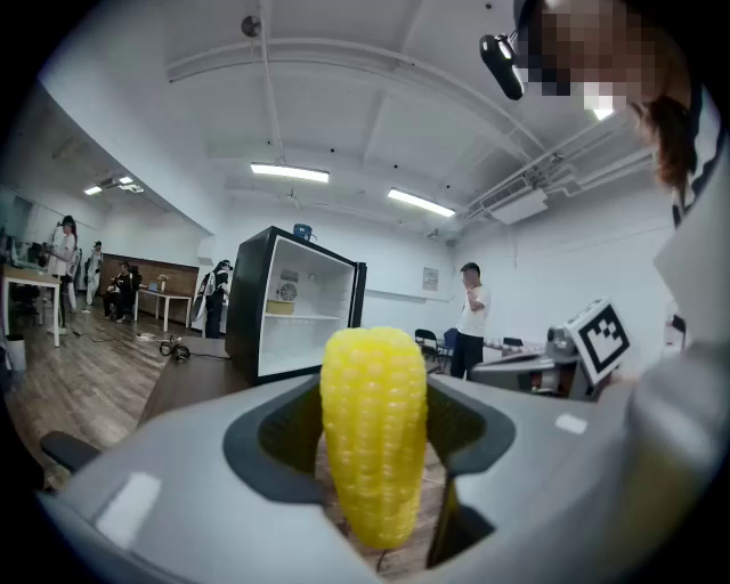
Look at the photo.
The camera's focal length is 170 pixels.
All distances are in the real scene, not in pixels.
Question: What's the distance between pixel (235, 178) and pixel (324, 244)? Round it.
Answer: 259 centimeters.

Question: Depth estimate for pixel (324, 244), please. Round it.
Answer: 394 centimeters.

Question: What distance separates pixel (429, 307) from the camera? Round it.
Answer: 456 centimeters.

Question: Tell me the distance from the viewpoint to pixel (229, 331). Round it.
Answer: 58 centimeters.

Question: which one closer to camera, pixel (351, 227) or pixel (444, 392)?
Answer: Pixel (444, 392).

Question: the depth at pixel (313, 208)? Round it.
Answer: 386 centimeters.

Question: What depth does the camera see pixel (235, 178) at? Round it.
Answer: 283 centimeters.

